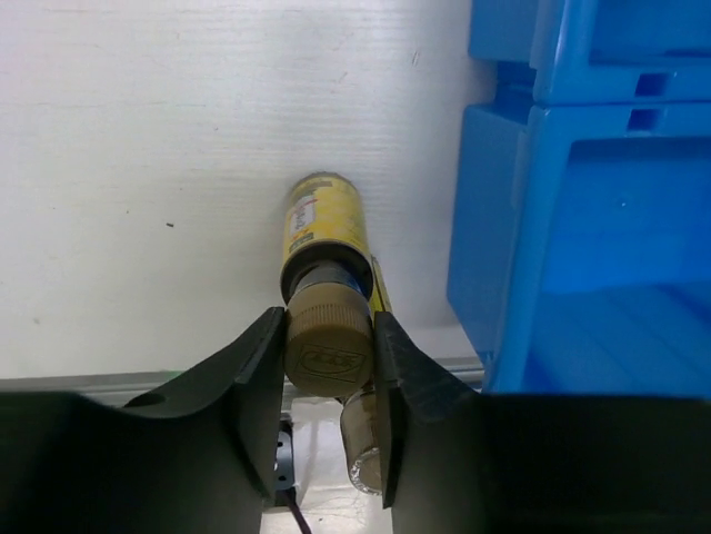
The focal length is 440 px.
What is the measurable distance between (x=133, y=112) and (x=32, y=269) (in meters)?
0.119

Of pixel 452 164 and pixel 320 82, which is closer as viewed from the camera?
pixel 320 82

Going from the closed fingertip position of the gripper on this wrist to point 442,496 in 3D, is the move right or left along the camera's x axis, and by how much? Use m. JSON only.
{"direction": "right", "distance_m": 0.018}

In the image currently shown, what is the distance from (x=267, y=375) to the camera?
11.4cm

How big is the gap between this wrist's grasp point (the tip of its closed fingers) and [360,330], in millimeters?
22

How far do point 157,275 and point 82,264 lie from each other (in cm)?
4.4

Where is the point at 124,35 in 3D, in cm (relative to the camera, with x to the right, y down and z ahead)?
(-11.0, -11.7, 21.3)

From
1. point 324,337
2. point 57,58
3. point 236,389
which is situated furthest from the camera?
point 57,58

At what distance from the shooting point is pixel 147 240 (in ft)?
0.861

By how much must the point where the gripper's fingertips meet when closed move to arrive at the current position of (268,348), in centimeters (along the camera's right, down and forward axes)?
(-1.5, 0.3, -3.7)

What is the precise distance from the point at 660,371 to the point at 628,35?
0.607 ft

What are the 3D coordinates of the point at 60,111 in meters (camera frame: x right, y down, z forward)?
(-0.150, -0.083, 0.226)

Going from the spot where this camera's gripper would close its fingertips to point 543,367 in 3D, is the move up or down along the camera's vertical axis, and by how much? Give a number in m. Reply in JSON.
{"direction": "down", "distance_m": 0.036}

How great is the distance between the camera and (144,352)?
299mm

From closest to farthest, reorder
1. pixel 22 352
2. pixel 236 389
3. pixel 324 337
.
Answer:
pixel 236 389
pixel 324 337
pixel 22 352

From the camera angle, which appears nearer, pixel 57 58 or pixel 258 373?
pixel 258 373

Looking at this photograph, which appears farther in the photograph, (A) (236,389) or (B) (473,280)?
(B) (473,280)

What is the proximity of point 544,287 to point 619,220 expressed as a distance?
64 mm

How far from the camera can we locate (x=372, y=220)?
0.272 meters

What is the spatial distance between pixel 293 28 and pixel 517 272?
0.163 metres

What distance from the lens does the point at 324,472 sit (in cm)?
36.9

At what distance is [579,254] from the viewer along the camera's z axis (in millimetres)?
296

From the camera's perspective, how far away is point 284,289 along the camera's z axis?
171 millimetres

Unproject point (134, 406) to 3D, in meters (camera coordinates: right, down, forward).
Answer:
(-0.034, 0.022, 0.069)

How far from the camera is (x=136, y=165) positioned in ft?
0.793

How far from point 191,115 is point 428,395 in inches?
8.38

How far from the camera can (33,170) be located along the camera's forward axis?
237mm
